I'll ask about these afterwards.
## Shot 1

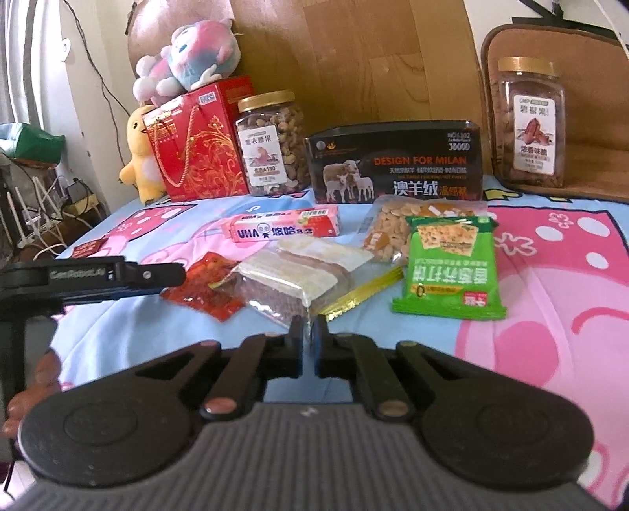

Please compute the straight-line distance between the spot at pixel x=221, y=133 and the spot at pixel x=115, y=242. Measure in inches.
9.7 inches
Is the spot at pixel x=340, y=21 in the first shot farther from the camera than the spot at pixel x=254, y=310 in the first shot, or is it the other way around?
The spot at pixel x=340, y=21 in the first shot
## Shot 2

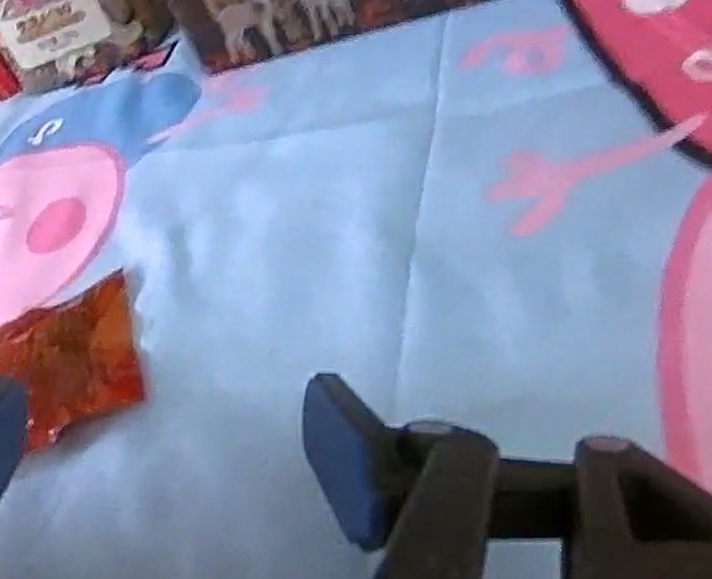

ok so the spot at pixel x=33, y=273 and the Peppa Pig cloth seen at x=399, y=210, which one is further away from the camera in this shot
The spot at pixel x=33, y=273
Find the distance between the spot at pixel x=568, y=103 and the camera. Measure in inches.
9.2 inches
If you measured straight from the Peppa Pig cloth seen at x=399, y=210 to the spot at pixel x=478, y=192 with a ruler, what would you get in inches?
0.9 inches
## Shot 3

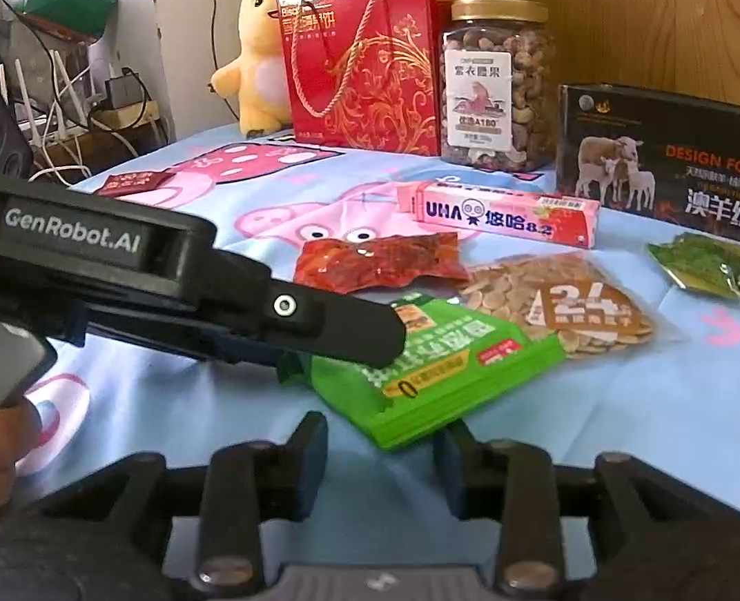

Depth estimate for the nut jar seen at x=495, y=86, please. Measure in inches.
15.4 inches
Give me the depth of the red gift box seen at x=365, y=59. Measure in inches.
18.4 inches
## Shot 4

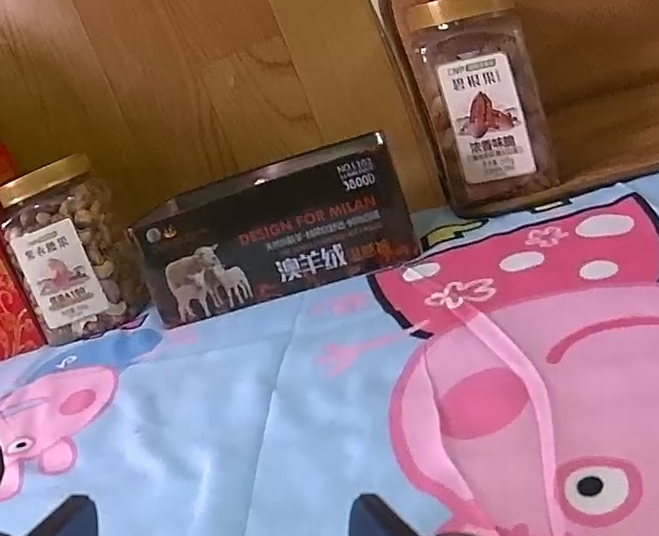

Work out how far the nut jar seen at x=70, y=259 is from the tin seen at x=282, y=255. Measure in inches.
7.4 inches
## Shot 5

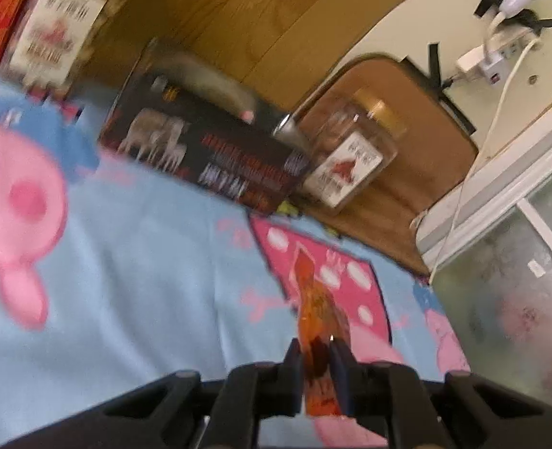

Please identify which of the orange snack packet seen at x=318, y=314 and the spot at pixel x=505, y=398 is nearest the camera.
The spot at pixel x=505, y=398
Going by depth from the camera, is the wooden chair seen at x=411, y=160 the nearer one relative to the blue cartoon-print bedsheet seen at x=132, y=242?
No
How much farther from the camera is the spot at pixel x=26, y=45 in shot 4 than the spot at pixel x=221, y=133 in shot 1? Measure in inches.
6.8 inches
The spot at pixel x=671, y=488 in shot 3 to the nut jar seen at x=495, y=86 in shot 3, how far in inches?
15.2 inches
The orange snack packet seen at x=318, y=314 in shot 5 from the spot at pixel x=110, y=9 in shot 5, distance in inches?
11.7 inches
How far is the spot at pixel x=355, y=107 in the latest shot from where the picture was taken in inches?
16.8 inches
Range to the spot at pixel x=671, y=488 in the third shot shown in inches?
2.8 inches
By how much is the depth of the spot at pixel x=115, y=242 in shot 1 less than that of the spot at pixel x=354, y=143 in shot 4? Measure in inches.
5.4 inches
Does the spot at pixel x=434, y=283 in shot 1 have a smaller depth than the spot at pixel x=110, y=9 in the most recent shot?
Yes
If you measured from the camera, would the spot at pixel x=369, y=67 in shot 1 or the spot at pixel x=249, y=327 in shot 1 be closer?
The spot at pixel x=249, y=327 in shot 1
